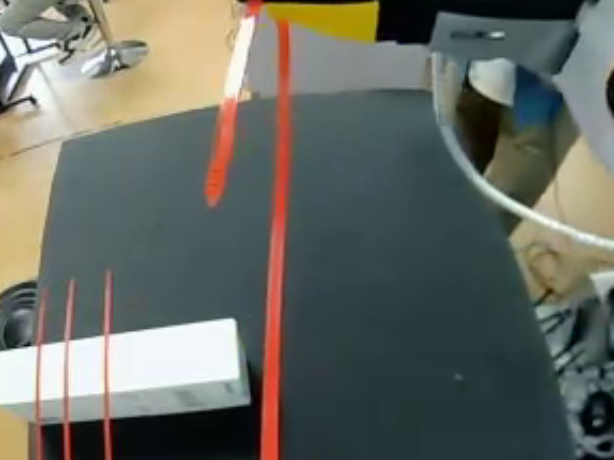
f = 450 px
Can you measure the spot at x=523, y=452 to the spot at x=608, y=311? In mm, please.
821 mm
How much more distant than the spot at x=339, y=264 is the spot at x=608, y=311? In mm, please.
443 mm
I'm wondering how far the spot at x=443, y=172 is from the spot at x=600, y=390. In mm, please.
863 mm
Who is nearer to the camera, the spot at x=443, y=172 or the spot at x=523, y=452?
The spot at x=523, y=452
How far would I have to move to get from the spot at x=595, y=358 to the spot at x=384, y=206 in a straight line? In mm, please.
854 mm
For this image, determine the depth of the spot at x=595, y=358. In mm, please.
1032 mm
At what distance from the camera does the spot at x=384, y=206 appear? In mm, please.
659 mm
